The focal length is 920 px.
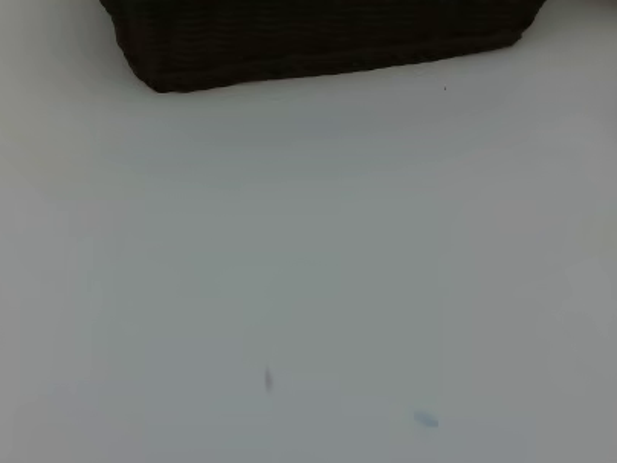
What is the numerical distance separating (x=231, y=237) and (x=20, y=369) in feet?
0.393

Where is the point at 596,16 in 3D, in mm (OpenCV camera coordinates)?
(175, -131, 591)

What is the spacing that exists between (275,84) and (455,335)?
187 millimetres

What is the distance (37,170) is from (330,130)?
6.21 inches

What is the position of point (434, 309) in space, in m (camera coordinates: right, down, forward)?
(0.059, 0.037, 0.436)

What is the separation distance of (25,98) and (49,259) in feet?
0.384

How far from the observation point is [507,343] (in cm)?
42.7

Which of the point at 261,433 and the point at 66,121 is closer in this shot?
the point at 261,433

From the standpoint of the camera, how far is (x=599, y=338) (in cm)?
43.4

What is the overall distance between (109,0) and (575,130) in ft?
0.849

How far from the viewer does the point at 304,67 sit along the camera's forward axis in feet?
1.722

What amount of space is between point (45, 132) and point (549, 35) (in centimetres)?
30.3

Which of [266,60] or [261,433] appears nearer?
[261,433]

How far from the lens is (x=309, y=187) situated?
48.2 centimetres

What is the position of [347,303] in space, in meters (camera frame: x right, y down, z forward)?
(0.018, 0.034, 0.435)

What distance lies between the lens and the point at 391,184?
0.487m

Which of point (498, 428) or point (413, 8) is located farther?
point (413, 8)

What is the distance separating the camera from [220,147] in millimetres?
496

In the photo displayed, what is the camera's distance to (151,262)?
0.442 m

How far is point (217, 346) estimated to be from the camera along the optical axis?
0.414 metres

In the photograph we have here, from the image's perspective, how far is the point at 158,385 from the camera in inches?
15.68
